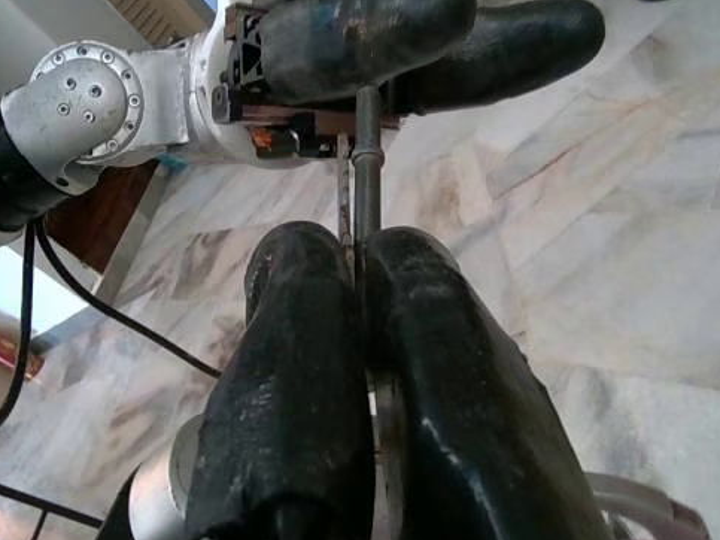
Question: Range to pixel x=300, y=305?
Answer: 2.6 inches

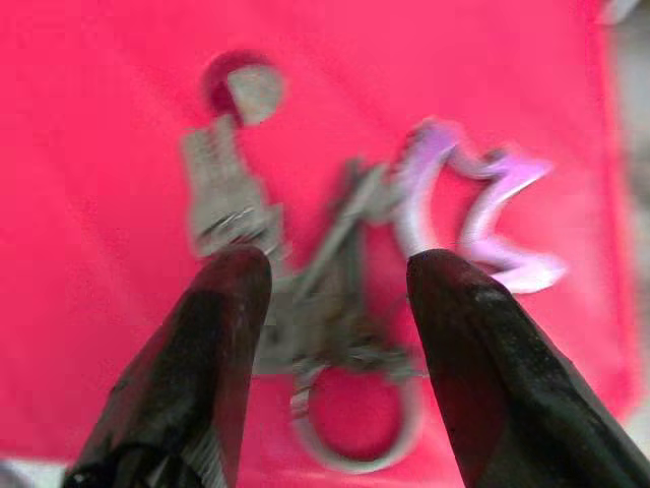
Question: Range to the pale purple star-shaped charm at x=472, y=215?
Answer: 4.9 inches

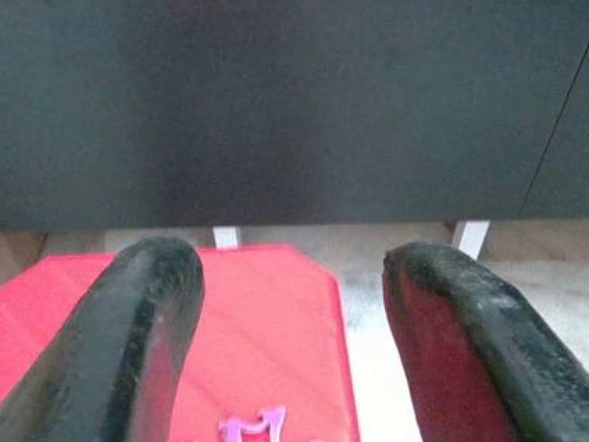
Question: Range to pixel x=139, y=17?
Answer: 20.9 inches

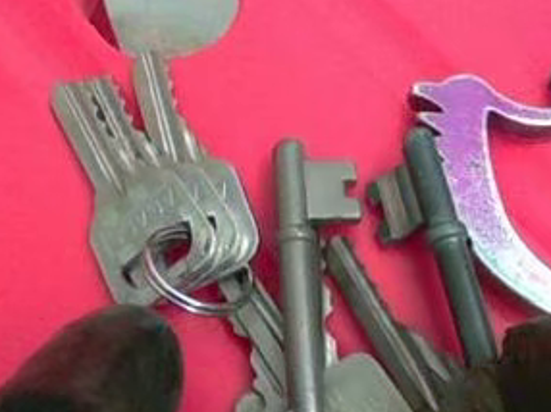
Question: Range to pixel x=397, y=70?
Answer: 5.5 inches

